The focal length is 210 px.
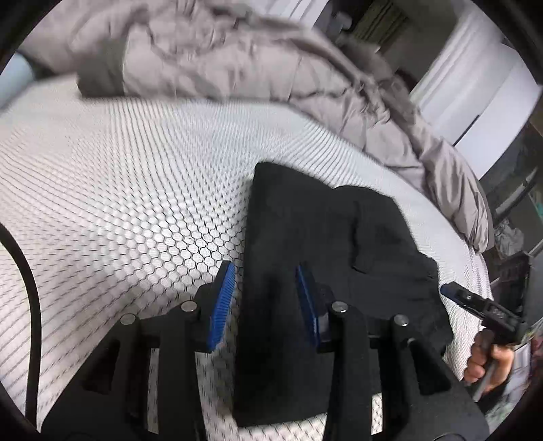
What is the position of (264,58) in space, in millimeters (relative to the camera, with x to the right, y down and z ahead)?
(-1, -347, 367)

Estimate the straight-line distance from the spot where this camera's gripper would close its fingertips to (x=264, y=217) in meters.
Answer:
0.062

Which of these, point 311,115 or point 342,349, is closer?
point 342,349

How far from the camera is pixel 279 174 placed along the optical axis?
222mm

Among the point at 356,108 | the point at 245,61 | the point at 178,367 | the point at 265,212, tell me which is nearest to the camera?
the point at 178,367

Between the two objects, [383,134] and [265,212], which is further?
[383,134]

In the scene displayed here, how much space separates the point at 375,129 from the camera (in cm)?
49.6

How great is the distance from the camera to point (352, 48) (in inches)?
20.30

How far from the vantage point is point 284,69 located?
1.302 ft

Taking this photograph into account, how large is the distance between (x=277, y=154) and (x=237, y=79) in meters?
0.204

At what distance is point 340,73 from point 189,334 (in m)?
0.640

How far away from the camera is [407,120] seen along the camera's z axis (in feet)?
1.649

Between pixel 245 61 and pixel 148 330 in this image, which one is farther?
pixel 245 61

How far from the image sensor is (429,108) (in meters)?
1.237

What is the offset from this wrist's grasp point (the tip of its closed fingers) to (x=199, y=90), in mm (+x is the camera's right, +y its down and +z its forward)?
(-126, -273, 203)

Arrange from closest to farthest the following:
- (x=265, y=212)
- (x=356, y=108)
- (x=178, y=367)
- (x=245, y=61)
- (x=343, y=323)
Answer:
(x=178, y=367), (x=343, y=323), (x=265, y=212), (x=245, y=61), (x=356, y=108)

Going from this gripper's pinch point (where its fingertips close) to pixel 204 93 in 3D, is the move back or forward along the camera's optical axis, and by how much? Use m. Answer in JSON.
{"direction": "forward", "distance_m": 0.208}

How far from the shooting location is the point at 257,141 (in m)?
0.305

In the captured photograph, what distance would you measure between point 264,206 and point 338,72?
0.515 metres

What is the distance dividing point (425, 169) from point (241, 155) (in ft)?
1.959

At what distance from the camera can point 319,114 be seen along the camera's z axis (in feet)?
1.508

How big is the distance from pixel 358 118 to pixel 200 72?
419mm

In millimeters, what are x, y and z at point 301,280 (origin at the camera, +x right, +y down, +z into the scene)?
(18, 33, 102)

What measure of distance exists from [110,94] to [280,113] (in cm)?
34.0

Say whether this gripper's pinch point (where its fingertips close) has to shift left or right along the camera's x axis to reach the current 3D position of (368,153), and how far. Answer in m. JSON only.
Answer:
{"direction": "right", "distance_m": 0.271}

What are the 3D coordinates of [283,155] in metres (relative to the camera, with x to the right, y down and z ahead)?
(0.027, -0.092, 0.310)

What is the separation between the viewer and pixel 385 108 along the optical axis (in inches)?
19.74
